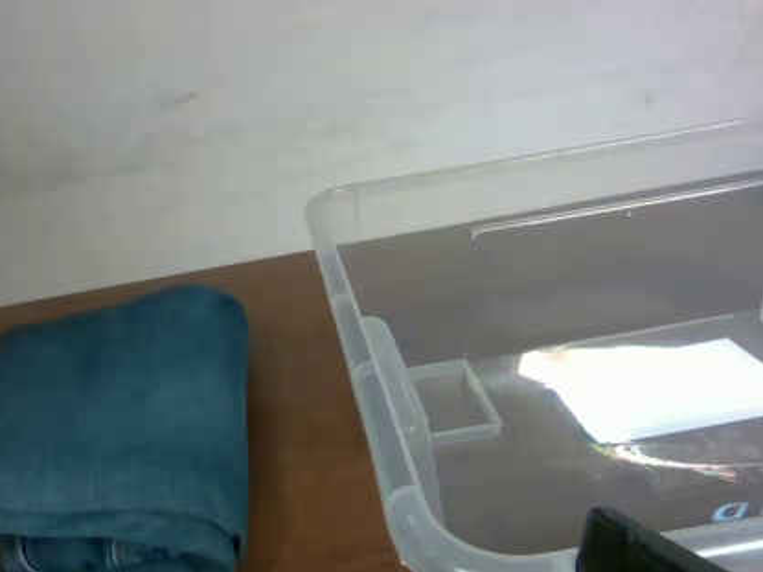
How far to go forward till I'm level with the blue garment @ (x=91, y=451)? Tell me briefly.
About 18.5 centimetres along the axis.
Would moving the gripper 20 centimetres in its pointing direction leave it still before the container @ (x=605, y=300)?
yep
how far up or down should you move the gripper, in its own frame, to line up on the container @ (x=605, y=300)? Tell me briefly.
Move the gripper 8.1 centimetres down.
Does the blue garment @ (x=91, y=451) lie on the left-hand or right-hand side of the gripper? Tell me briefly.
Left!
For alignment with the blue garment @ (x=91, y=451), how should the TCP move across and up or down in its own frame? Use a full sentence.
It's 10.8 centimetres to the left and 12.4 centimetres down in the gripper's frame.
